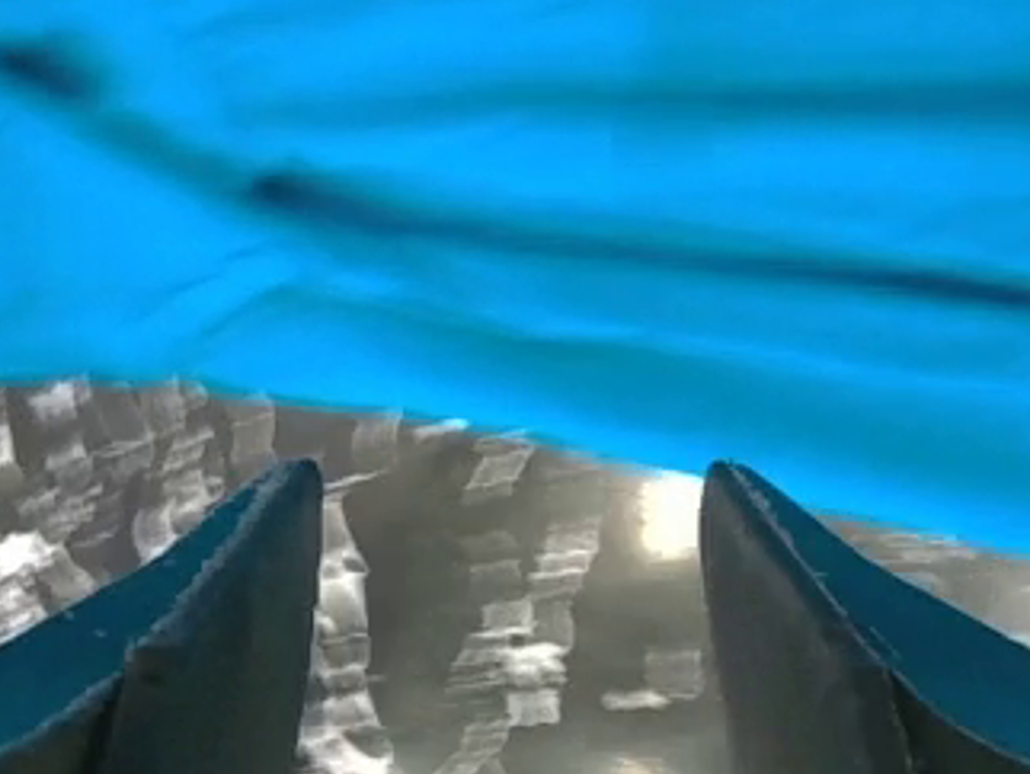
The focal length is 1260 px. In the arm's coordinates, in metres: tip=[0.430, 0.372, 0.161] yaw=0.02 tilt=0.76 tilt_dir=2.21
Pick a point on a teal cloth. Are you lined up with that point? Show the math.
Teal cloth: pixel (881, 27)
Going straight down, the gripper lands at: (831, 258)
Gap right in the image ≈ 0.008 m
Gap up in the image ≈ 0.049 m
Image right, in the arm's axes = (cos(yaw), sin(yaw)) = (cos(0.02), sin(0.02)) = (1.000, 0.020)
Image up, in the arm's axes = (-sin(yaw), cos(yaw)) = (-0.020, 1.000)
Move = gap right × image right + gap up × image up = 0.008 × (1.000, 0.020) + 0.049 × (-0.020, 1.000) = (0.007, 0.049) m
Target = tip + move = (0.430, 0.372) + (0.007, 0.049) = (0.437, 0.421) m
Length of the move = √(0.007² + 0.049²) = 0.049 m
Lined up (within 0.02 m)? 0.049 ≥ 0.02, so no
